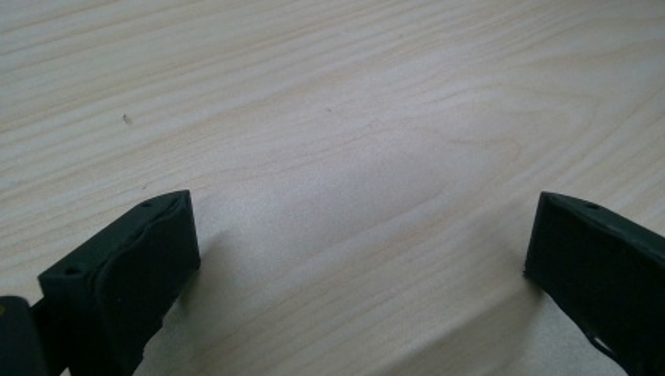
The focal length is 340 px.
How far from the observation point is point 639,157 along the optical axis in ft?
0.363

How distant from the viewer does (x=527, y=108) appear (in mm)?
120

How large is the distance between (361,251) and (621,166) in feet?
0.294

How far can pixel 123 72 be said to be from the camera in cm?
12.8

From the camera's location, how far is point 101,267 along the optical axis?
56mm

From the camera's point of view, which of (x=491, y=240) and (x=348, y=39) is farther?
(x=348, y=39)

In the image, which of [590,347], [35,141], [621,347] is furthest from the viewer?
[35,141]

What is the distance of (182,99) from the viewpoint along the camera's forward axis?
4.82 inches

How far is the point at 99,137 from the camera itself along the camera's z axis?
116 millimetres

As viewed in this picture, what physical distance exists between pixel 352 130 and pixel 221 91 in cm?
5.0

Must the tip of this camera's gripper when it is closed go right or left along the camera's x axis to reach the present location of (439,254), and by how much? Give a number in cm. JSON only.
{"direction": "right", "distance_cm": 2.1}

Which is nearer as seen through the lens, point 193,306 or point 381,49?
point 193,306

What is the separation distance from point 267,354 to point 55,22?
0.523 feet

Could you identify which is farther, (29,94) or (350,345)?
(29,94)

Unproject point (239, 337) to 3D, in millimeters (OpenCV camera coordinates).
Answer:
(-24, 39, 88)

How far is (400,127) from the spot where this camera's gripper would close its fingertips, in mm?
31

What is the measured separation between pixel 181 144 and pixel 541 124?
0.123m

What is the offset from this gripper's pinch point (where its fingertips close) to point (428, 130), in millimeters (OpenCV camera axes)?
(23, -27, 2)

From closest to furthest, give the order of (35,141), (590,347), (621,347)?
(621,347) < (590,347) < (35,141)

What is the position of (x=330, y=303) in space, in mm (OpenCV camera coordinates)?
(-1, 31, 91)

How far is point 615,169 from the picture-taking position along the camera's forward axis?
10.9 cm

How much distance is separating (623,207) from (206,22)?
164 mm

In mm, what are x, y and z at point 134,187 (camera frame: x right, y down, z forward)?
(-63, 0, 107)

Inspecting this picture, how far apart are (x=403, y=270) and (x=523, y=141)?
0.201 feet

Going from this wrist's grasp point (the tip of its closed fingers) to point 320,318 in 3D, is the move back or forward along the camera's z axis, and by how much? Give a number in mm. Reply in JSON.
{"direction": "back", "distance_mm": 24}

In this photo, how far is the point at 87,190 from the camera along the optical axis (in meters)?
0.107

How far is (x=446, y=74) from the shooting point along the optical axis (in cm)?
12.7
